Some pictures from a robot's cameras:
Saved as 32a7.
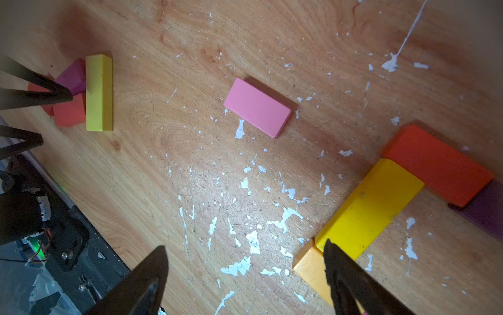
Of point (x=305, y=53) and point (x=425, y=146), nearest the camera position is point (x=425, y=146).
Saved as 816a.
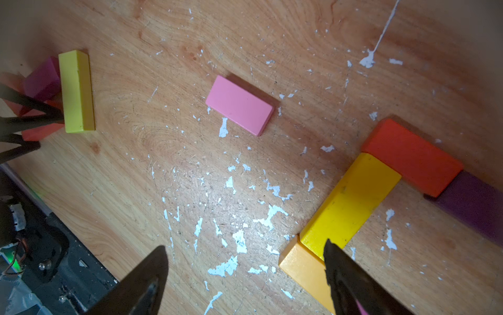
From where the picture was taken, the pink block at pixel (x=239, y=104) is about 162 mm away.
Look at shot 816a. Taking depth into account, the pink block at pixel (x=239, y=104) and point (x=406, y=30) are 148 mm apart.
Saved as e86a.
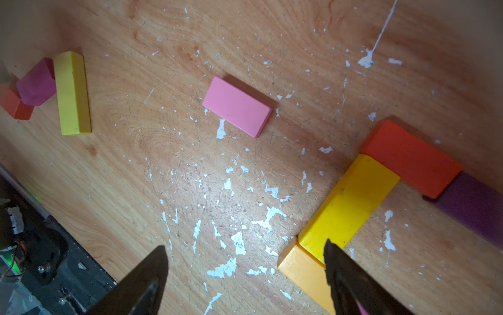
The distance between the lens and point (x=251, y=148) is 175 mm.
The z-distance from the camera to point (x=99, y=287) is 236 mm.
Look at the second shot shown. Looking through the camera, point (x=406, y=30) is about 144 mm away.
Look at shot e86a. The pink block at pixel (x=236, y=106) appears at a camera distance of 160 mm.
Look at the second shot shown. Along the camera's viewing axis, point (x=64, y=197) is 242 mm out.
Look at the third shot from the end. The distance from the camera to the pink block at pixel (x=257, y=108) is 165 mm.
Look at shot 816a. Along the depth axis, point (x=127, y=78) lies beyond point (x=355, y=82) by 55 mm.
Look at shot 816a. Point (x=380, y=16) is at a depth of 147 mm.
